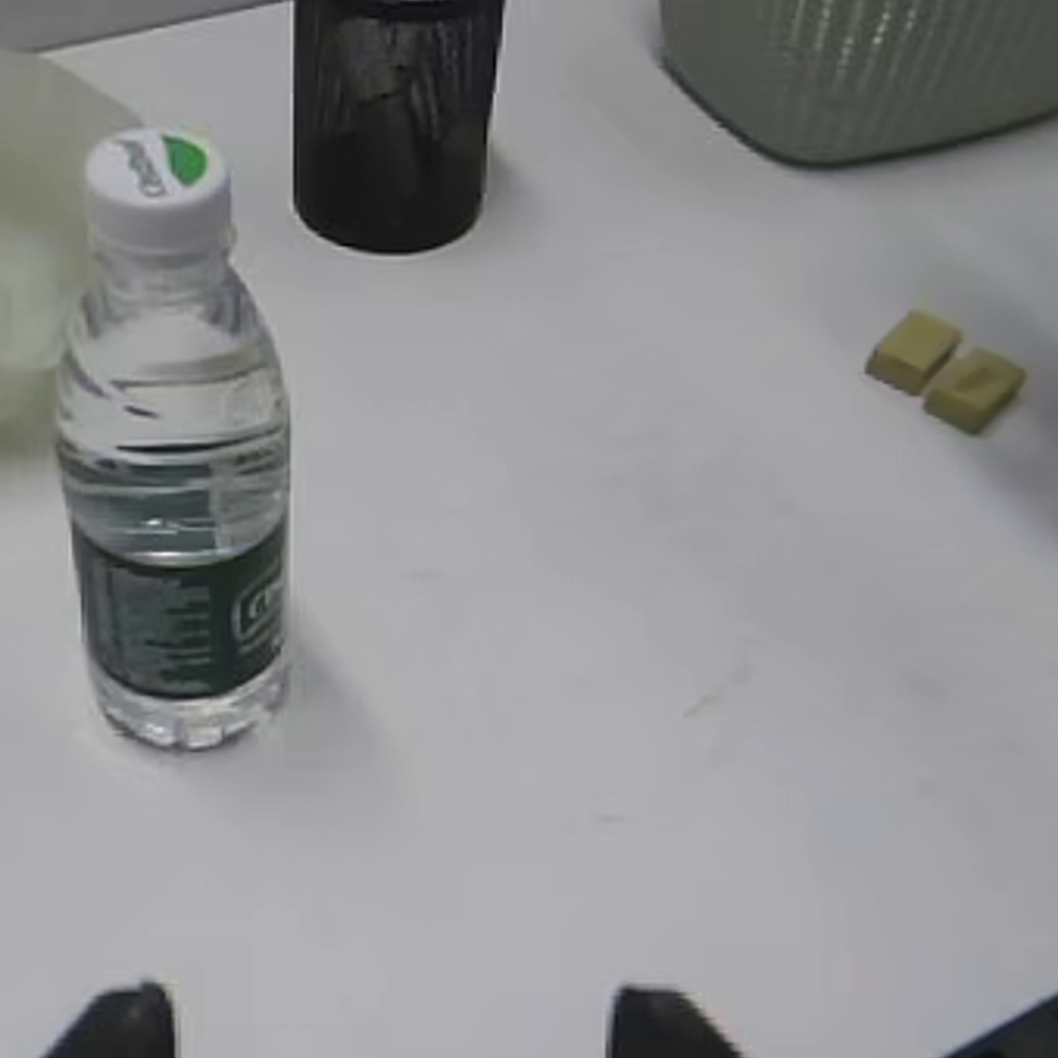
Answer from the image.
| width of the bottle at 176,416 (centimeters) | 5 |
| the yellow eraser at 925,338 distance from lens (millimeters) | 562 |
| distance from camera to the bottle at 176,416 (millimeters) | 355 |
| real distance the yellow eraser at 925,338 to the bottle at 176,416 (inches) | 13 |
